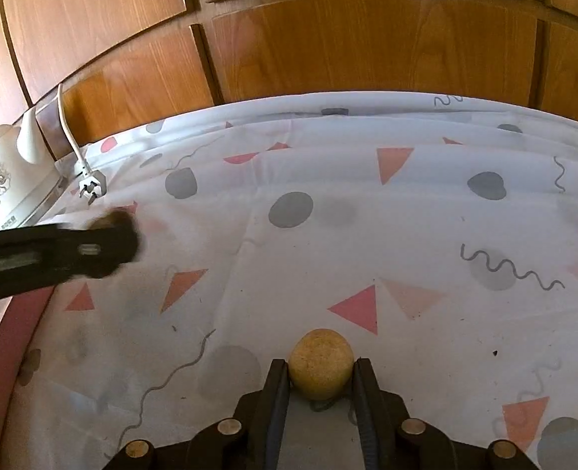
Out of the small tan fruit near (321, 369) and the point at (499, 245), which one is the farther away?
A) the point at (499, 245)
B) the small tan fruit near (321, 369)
A)
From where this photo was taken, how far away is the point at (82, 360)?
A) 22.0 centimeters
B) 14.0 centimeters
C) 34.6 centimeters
B)
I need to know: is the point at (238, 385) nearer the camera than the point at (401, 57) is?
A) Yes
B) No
A)
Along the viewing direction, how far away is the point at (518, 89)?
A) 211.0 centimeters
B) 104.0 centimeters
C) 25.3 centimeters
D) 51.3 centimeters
C)
